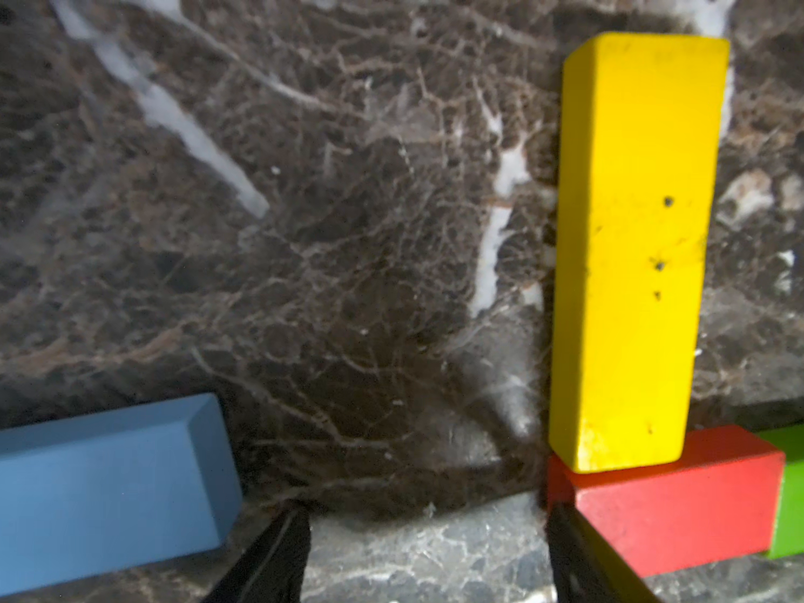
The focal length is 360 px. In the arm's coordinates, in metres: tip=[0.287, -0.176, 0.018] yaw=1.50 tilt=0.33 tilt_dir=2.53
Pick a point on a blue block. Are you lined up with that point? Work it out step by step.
Blue block: pixel (65, 500)
Where the gripper would land: (420, 508)
Error right in the picture ≈ -0.074 m
Error up in the picture ≈ 0.021 m
Picture right, in the arm's axes = (cos(yaw), sin(yaw)) = (cos(1.50), sin(1.50)) = (0.071, 0.997)
Picture up, in the arm's axes = (-sin(yaw), cos(yaw)) = (-0.997, 0.071)
Move = error right · picture right + error up · picture up = -0.074 · (0.071, 0.997) + 0.021 · (-0.997, 0.071) = (-0.026, -0.072) m
New position = tip + move = (0.287, -0.176) + (-0.026, -0.072) = (0.261, -0.248) m
Length of the move = √((-0.026)² + (-0.072)²) = 0.077 m
Lined up (within 0.02 m)? 0.077 ≥ 0.02, so no
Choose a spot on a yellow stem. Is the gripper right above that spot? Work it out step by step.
Yellow stem: pixel (632, 253)
Where the gripper would land: (420, 508)
Error right in the picture ≈ 0.043 m
Error up in the picture ≈ 0.065 m
Picture right, in the arm's axes = (cos(yaw), sin(yaw)) = (cos(1.50), sin(1.50)) = (0.071, 0.997)
Picture up, in the arm's axes = (-sin(yaw), cos(yaw)) = (-0.997, 0.071)
Move = error right · picture right + error up · picture up = 0.043 · (0.071, 0.997) + 0.065 · (-0.997, 0.071) = (-0.062, 0.047) m
New position = tip + move = (0.287, -0.176) + (-0.062, 0.047) = (0.225, -0.129) m
Length of the move = √((-0.062)² + 0.047²) = 0.078 m
Lined up (within 0.02 m)? 0.078 ≥ 0.02, so no
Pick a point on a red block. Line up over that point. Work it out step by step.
Red block: pixel (676, 500)
Where the gripper would land: (420, 508)
Error right in the picture ≈ 0.063 m
Error up in the picture ≈ 0.006 m
Picture right, in the arm's axes = (cos(yaw), sin(yaw)) = (cos(1.50), sin(1.50)) = (0.071, 0.997)
Picture up, in the arm's axes = (-sin(yaw), cos(yaw)) = (-0.997, 0.071)
Move = error right · picture right + error up · picture up = 0.063 · (0.071, 0.997) + 0.006 · (-0.997, 0.071) = (-0.002, 0.063) m
New position = tip + move = (0.287, -0.176) + (-0.002, 0.063) = (0.285, -0.113) m
Length of the move = √((-0.002)² + 0.063²) = 0.063 m
Already lined up (within 0.02 m)? 0.063 ≥ 0.02, so no
